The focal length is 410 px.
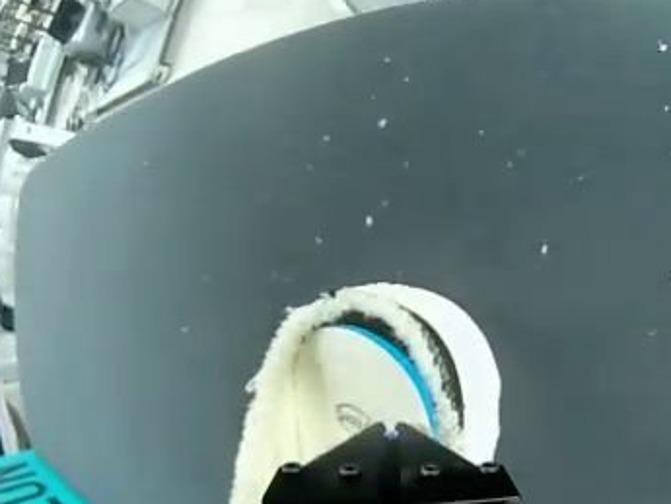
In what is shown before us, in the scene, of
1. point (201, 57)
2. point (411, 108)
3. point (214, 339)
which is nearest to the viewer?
point (411, 108)

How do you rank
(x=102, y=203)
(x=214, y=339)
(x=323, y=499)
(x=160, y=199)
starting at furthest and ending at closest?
(x=102, y=203)
(x=160, y=199)
(x=214, y=339)
(x=323, y=499)

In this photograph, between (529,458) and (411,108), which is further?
(411,108)

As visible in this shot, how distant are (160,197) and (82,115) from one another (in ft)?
6.94

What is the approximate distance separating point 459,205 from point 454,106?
0.138 ft

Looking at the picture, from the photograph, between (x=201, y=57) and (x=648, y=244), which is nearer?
(x=648, y=244)

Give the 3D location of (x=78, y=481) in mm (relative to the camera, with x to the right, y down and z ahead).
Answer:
(-288, 235, 328)

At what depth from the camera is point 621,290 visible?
11.8 centimetres

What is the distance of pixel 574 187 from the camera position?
12.9cm

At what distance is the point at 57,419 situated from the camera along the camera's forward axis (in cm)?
35.0

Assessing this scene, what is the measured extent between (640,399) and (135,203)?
0.31 metres

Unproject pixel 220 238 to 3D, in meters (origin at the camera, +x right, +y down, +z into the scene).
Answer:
(-0.062, -0.008, 0.214)

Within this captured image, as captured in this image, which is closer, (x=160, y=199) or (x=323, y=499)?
(x=323, y=499)

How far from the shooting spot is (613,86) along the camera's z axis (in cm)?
12.2

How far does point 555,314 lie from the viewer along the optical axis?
0.426 ft

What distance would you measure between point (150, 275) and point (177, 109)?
109 millimetres

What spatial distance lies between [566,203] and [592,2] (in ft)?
0.31

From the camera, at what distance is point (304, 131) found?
191mm

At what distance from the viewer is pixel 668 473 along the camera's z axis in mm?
99

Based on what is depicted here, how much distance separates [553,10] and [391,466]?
0.591 ft

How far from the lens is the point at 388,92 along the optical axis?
170 mm

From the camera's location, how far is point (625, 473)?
0.11m

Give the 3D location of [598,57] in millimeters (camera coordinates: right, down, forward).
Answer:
(100, -80, 125)
